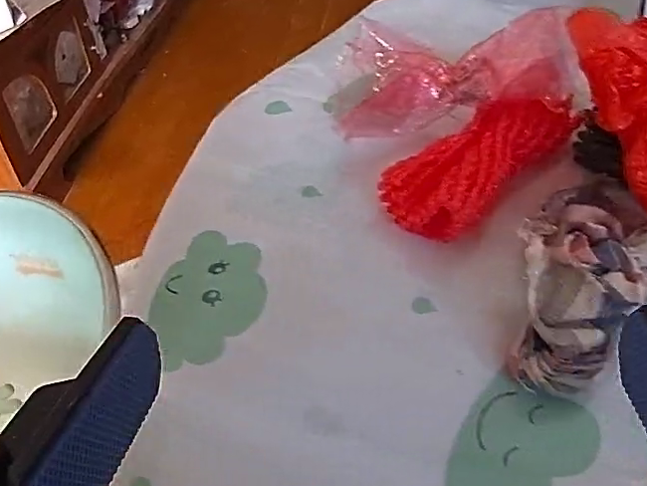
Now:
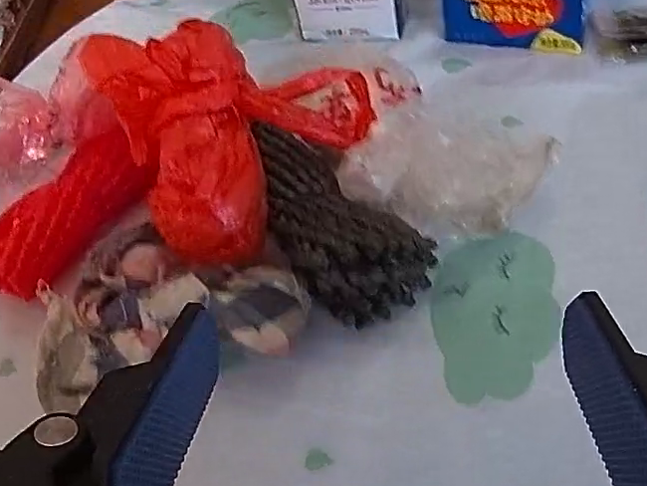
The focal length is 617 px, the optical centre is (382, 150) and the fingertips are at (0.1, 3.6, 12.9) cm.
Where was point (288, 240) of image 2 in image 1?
out of view
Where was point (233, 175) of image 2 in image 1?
out of view
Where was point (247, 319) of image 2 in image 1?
out of view
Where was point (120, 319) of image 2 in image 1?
[613, 262]
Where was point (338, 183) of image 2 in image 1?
out of view
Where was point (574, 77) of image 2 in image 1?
out of view
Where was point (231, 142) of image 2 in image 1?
out of view
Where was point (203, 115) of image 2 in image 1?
out of view
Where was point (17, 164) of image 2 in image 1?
[408, 111]
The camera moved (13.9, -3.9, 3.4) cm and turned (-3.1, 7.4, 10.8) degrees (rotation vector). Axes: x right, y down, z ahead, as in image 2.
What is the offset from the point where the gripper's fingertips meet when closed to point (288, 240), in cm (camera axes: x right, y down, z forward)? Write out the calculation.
Same point in image 1: out of view, so can't triangulate
Estimated depth ≈ 19.3 cm
Right of the camera = (x - centre x) · depth / focal length = (288 - 382) · 19.3 / 617 = -2.9 cm
Down from the camera = (y - centre y) · depth / focal length = (240 - 150) · 19.3 / 617 = 2.8 cm
Offset = (right, down, depth) - fingertips = (-2.9, 2.8, 19.3) - (0.1, 3.6, 12.9) = (-3.0, -0.8, 6.4) cm
Would the fingertips close on that exact spot? no
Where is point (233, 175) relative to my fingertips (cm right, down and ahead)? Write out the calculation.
Same point in image 1: out of view, so can't triangulate
Estimated depth ≈ 18.7 cm
Right of the camera = (x - centre x) · depth / focal length = (233 - 382) · 18.7 / 617 = -4.5 cm
Down from the camera = (y - centre y) · depth / focal length = (175 - 150) · 18.7 / 617 = 0.8 cm
Offset = (right, down, depth) - fingertips = (-4.5, 0.8, 18.7) - (0.1, 3.6, 12.9) = (-4.6, -2.8, 5.8) cm
Would the fingertips close on that exact spot? no
